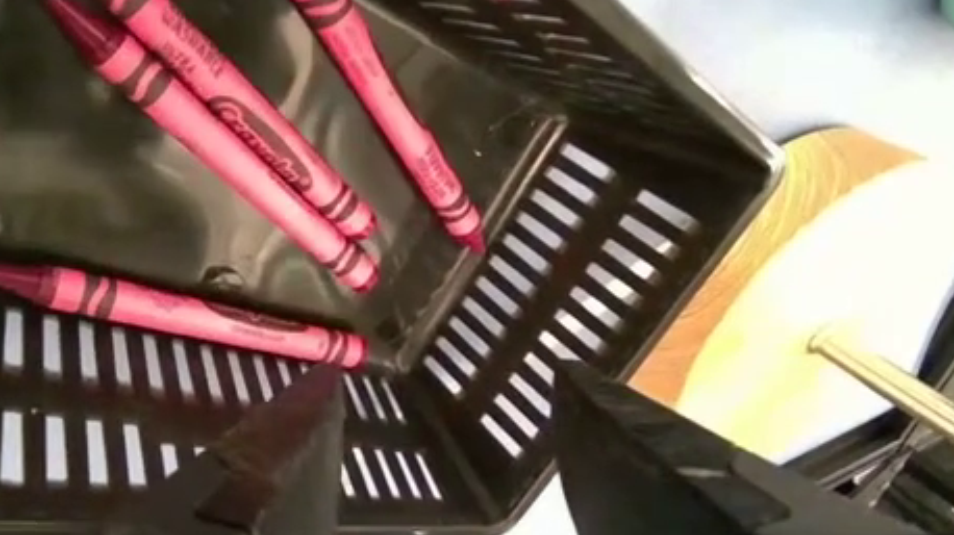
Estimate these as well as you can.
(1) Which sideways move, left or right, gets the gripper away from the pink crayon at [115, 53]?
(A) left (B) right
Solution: B
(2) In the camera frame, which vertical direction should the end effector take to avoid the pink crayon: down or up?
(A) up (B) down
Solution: B
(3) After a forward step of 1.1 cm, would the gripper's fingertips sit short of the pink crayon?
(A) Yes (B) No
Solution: A
